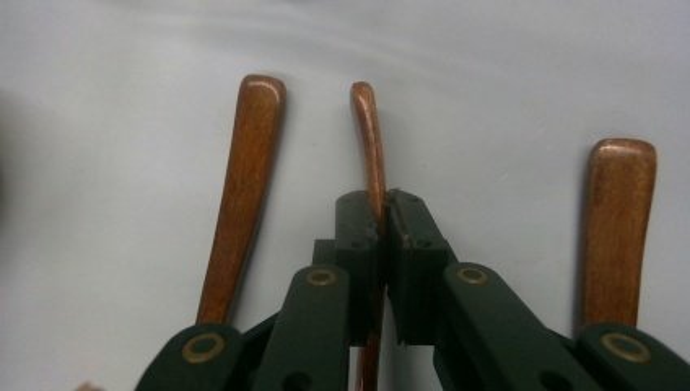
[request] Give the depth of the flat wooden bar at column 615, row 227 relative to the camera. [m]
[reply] 0.099m.
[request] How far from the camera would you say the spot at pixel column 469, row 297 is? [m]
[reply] 0.062m.
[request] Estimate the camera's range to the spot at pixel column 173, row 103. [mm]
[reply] 128mm.
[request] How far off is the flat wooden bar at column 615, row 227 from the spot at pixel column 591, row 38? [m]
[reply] 0.058m.
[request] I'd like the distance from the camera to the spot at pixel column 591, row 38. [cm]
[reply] 10.8cm.
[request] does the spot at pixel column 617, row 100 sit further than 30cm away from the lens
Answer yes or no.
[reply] No.
